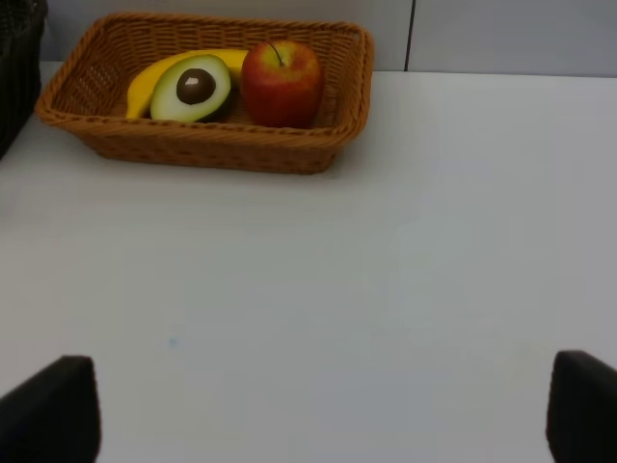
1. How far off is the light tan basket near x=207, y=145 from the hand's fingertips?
It measures 44.3 centimetres.
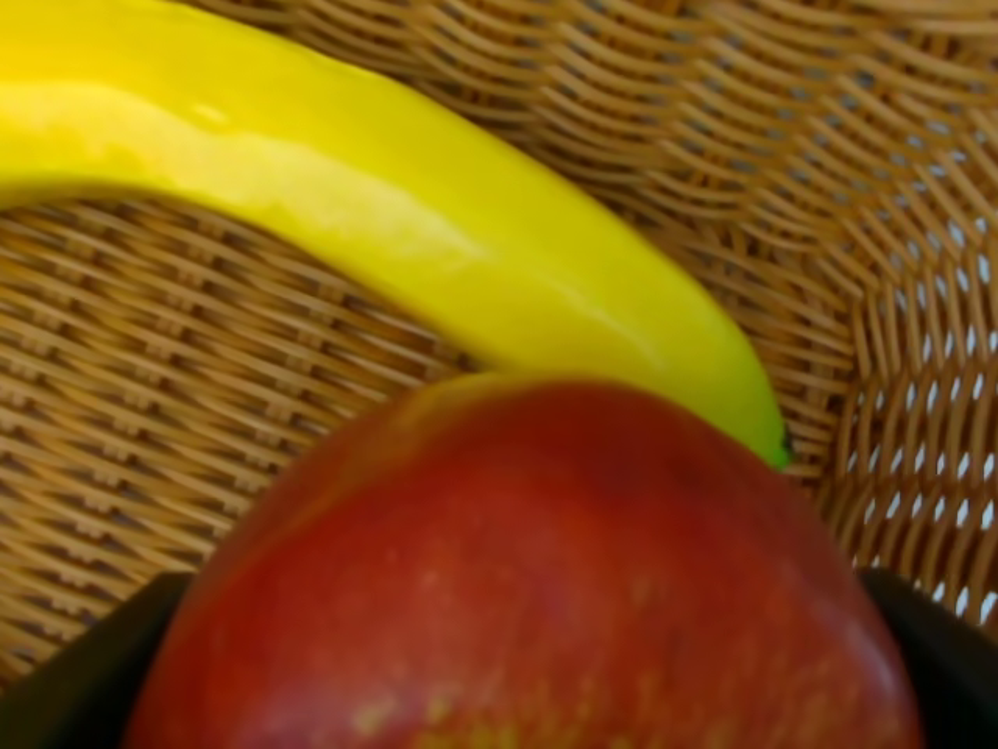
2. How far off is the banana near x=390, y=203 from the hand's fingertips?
It measures 6.7 centimetres.
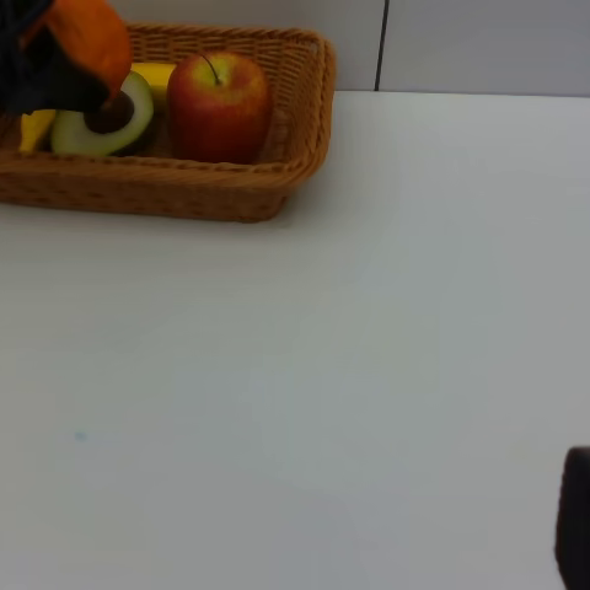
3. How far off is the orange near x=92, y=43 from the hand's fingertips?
It measures 42.2 centimetres.
